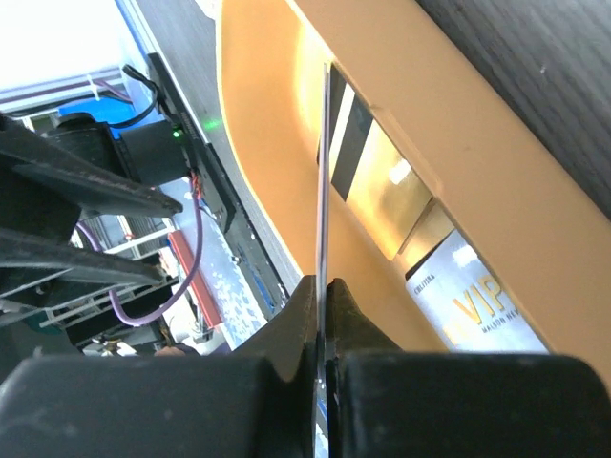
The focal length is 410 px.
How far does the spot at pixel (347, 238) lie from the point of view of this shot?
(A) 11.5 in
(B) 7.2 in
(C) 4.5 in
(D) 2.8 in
(B) 7.2 in
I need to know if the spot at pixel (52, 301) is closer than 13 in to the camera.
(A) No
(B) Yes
(B) Yes
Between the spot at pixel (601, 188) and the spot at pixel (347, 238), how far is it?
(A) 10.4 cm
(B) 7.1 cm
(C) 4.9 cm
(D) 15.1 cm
(A) 10.4 cm
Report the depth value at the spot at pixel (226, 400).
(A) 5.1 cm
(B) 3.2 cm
(B) 3.2 cm
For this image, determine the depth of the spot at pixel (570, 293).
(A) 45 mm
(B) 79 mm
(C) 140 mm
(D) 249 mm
(B) 79 mm
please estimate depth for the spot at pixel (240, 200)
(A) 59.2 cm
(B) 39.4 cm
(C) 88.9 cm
(B) 39.4 cm
